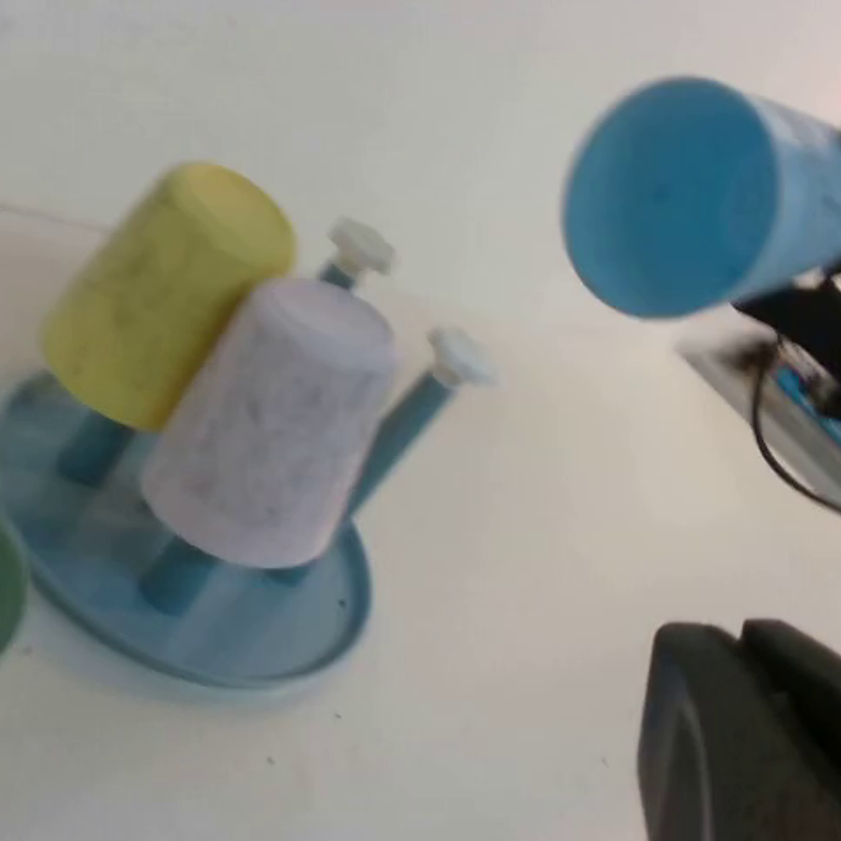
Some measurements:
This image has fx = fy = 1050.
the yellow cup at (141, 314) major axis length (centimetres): 10.8
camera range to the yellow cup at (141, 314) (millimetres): 392
